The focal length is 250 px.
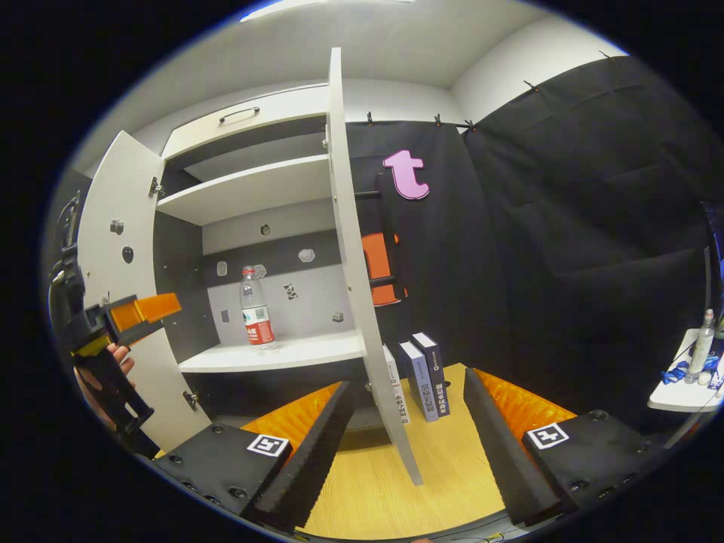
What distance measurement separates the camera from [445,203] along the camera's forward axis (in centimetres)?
99.0

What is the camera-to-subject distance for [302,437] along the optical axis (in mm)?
80

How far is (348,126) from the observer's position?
0.99m

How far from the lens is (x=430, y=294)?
98.3 centimetres

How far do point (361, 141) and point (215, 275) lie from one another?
906 mm

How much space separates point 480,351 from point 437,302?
37.2cm

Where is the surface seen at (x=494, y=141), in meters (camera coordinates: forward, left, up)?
(0.871, -0.602, 0.726)

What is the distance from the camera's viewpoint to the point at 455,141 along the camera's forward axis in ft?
3.29

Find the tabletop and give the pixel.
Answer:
(375, 483)

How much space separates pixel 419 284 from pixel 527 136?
2.946 ft

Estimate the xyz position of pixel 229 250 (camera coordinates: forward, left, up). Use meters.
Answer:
(0.797, 0.495, 0.088)

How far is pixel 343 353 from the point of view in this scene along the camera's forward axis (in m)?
0.52

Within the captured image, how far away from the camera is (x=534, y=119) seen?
2.036ft

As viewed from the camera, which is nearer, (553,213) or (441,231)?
(553,213)

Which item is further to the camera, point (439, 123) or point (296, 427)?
point (439, 123)

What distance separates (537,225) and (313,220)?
34.80 inches

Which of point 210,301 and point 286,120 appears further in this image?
point 210,301

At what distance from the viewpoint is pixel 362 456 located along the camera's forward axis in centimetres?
50.6
